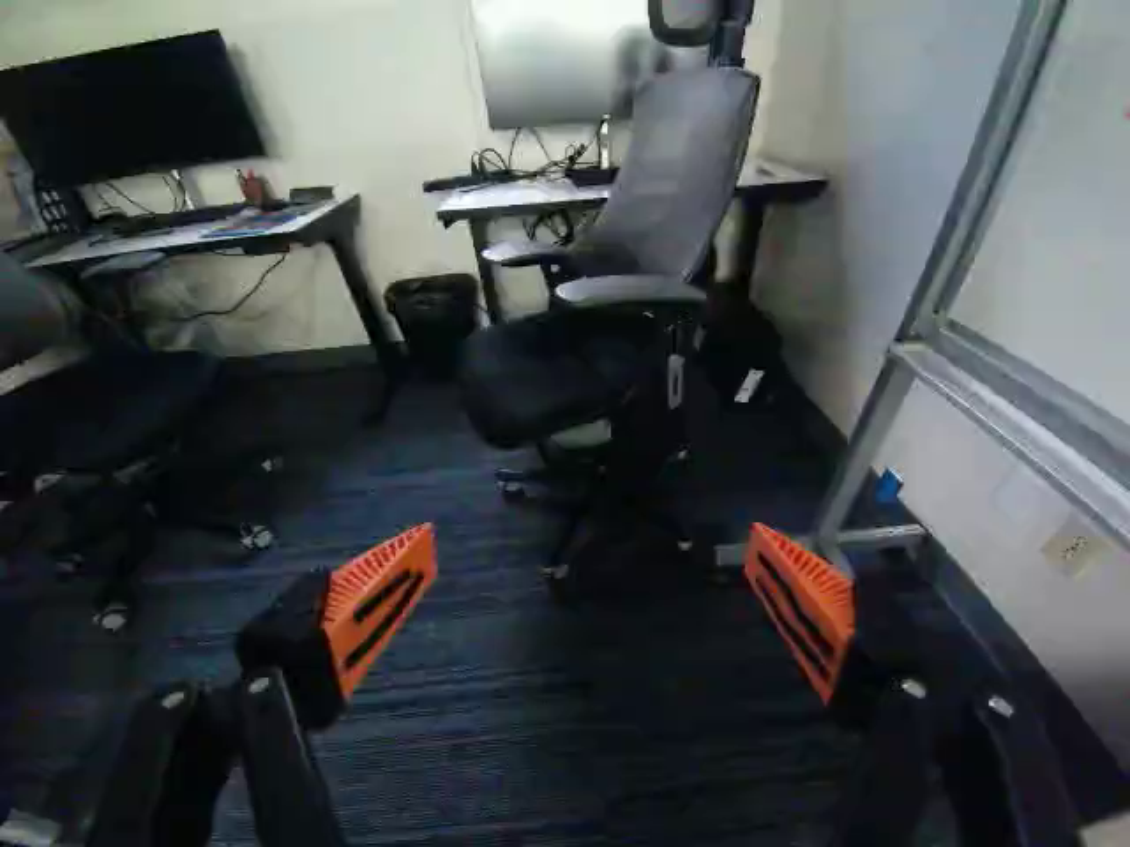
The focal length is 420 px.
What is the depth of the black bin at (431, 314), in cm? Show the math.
Physical size ≈ 43.2 cm
Edges: (431, 277), (431, 376)
Apparent size = 376 - 277 = 99 px
Distance = focal length * physical size / apparent size = 420 * 43.2 / 99 = 183.3 cm
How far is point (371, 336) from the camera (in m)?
1.856
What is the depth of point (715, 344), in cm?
182.3
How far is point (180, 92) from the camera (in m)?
1.296
